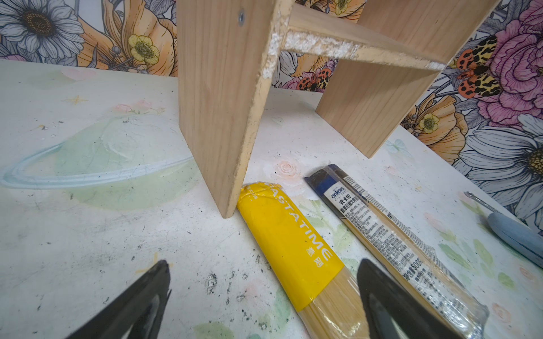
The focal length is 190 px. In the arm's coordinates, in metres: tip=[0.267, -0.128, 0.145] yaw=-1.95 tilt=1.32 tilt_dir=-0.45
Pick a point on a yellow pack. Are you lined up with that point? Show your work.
Yellow pack: pixel (290, 246)
Going straight down, the gripper lands at: (225, 332)
Offset right in the picture ≈ 0.063 m
Offset up in the picture ≈ 0.071 m
Picture right, in the arm's axes = (cos(yaw), sin(yaw)) = (cos(-1.95), sin(-1.95)) = (-0.370, -0.929)
Picture up, in the arm's axes = (-sin(yaw), cos(yaw)) = (0.929, -0.370)
Move = offset right × picture right + offset up × picture up = 0.063 × (-0.370, -0.929) + 0.071 × (0.929, -0.370) = (0.043, -0.085) m
Goal = tip + move = (0.267, -0.128) + (0.043, -0.085) = (0.310, -0.213) m
Length of the move = √(0.043² + (-0.085)²) = 0.095 m
Lined up (within 0.02 m)? 0.095 ≥ 0.02, so no
